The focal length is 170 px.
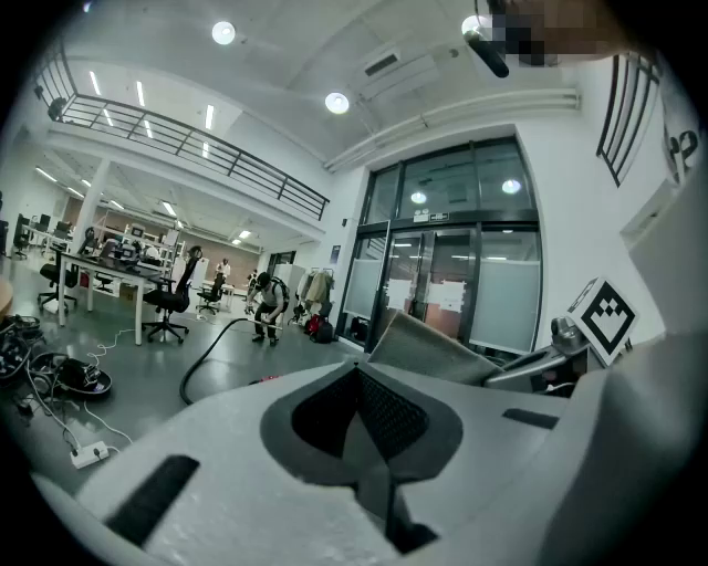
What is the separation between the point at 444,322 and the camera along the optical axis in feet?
7.860

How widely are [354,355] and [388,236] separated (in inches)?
96.71

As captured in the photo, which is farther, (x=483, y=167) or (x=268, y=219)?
(x=268, y=219)

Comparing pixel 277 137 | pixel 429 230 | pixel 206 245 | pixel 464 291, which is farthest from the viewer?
pixel 206 245

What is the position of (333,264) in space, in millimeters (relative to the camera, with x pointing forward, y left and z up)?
(3989, 490, 408)

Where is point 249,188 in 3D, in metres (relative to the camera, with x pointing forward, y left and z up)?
(2.990, 2.258, 2.023)

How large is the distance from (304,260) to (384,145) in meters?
3.990

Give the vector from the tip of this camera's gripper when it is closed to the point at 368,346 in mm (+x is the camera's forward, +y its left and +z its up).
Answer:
(3074, -293, -1245)

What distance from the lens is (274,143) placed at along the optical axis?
3.453 meters

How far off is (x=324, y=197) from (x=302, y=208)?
0.810 m

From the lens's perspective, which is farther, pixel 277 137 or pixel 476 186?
pixel 277 137

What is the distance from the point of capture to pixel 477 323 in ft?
6.822

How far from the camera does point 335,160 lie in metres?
4.321

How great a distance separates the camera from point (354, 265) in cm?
399.2

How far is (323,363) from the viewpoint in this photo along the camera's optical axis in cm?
230.7

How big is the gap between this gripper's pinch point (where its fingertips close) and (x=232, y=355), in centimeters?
239.3

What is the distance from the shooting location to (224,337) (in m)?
2.114

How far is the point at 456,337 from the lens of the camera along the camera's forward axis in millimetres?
2224

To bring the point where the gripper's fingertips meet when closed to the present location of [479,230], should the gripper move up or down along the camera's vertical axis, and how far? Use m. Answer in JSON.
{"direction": "up", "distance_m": 0.859}

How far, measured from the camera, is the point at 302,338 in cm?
323.0

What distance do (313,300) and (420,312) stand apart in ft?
6.926

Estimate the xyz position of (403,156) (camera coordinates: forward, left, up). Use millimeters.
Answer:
(3480, -1226, 3117)

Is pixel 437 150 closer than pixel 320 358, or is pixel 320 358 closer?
pixel 320 358

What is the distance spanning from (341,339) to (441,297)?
7.760ft

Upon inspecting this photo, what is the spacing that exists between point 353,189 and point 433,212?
222.7 cm

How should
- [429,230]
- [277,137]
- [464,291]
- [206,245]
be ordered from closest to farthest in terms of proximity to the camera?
1. [464,291]
2. [429,230]
3. [277,137]
4. [206,245]

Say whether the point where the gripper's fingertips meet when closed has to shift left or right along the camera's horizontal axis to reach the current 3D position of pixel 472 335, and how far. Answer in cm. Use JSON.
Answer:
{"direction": "right", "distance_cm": 174.1}
